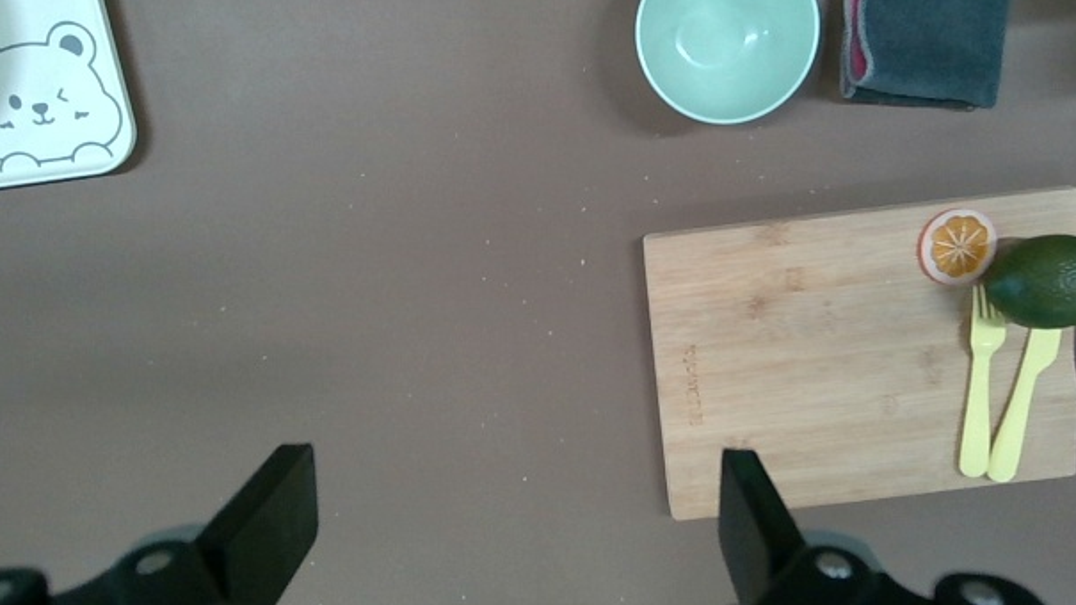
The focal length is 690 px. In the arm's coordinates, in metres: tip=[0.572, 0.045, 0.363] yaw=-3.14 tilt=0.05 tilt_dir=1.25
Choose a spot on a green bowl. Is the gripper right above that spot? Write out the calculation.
Green bowl: pixel (730, 11)
Going straight down, the gripper lands at: (558, 217)
Offset right in the picture ≈ 0.121 m
Offset up in the picture ≈ 0.147 m
Picture right, in the arm's axes = (cos(yaw), sin(yaw)) = (cos(-3.14), sin(-3.14)) = (-1.000, -0.002)
Picture up, in the arm's axes = (-sin(yaw), cos(yaw)) = (0.002, -1.000)
Move = offset right · picture right + offset up · picture up = 0.121 · (-1.000, -0.002) + 0.147 · (0.002, -1.000) = (-0.121, -0.147) m
New position = tip + move = (0.572, 0.045) + (-0.121, -0.147) = (0.451, -0.102) m
Distance to move = √((-0.121)² + (-0.147)²) = 0.190 m
Lined up (within 0.02 m)? 0.190 ≥ 0.02, so no
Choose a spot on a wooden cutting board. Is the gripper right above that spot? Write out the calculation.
Wooden cutting board: pixel (808, 349)
Going straight down, the gripper lands at: (558, 217)
Offset right in the picture ≈ 0.191 m
Offset up in the picture ≈ -0.102 m
Picture right, in the arm's axes = (cos(yaw), sin(yaw)) = (cos(-3.14), sin(-3.14)) = (-1.000, -0.002)
Picture up, in the arm's axes = (-sin(yaw), cos(yaw)) = (0.002, -1.000)
Move = offset right · picture right + offset up · picture up = 0.191 · (-1.000, -0.002) + (-0.102) · (0.002, -1.000) = (-0.191, 0.102) m
New position = tip + move = (0.572, 0.045) + (-0.191, 0.102) = (0.381, 0.147) m
Distance to move = √((-0.191)² + 0.102²) = 0.217 m
Lined up (within 0.02 m)? 0.217 ≥ 0.02, so no
